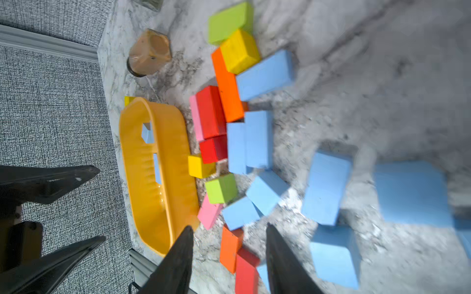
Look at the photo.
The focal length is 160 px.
Taking error as where the robot ended minus where it should be, in image x increasing rightward: if it should be at the green block at x=233, y=18 but ended at the blue brick at x=334, y=247, is the error negative or positive?
1) negative 2) positive
2

Working up from the photo's lower edge, would the blue brick at x=334, y=247 be met later than the yellow cube at x=239, y=50?
1) no 2) yes
1

If a zoomed-in crop is centered on the blue brick at x=334, y=247 and I want it on the yellow cube at x=239, y=50 instead, which way do I slide the crop, left or right?
1) right 2) left
2

Measuring distance in pixels from the image's bottom edge, which of the green block at x=233, y=18 or the blue block at x=270, y=75 is closer?
1) the green block 2) the blue block
2

